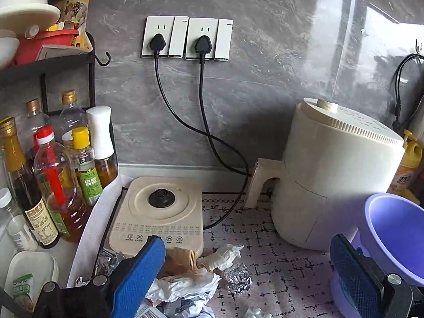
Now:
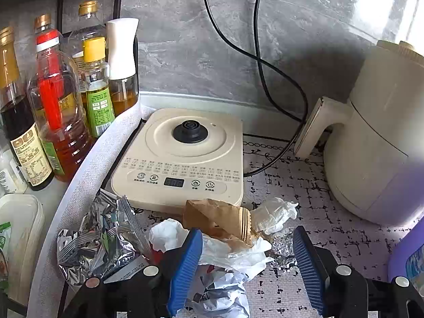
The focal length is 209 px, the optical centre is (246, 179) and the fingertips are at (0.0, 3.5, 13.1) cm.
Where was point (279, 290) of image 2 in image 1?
[236, 307]
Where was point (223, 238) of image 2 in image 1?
[184, 273]
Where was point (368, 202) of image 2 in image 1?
[304, 236]
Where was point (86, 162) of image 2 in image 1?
[87, 227]
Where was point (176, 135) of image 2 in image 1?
[151, 202]
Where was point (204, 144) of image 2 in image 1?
[173, 207]
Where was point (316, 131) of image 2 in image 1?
[257, 185]
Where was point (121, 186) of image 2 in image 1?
[116, 244]
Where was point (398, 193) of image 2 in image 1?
[327, 227]
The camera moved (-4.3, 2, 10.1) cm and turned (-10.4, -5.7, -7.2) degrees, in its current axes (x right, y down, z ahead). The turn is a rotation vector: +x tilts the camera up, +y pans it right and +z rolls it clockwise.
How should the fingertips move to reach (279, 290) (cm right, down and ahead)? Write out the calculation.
Match in image 1: (236, 307)
Lens distortion: too large to triangulate
Depth ≈ 20.0 cm
Right of the camera ≈ 3.7 cm
Down from the camera ≈ 12.0 cm
Offset = (right, down, depth) − fingertips = (3.7, 12.0, 20.0) − (0.0, 3.5, 13.1) = (3.7, 8.5, 6.9) cm
Would closing now pinch that exact spot? no
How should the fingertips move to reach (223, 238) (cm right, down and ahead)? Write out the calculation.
Match in image 1: (184, 273)
Lens distortion: too large to triangulate
Depth ≈ 16.7 cm
Right of the camera ≈ -1.9 cm
Down from the camera ≈ 4.9 cm
Offset = (right, down, depth) − fingertips = (-1.9, 4.9, 16.7) − (0.0, 3.5, 13.1) = (-1.9, 1.4, 3.6) cm
Would closing now pinch that exact spot? no
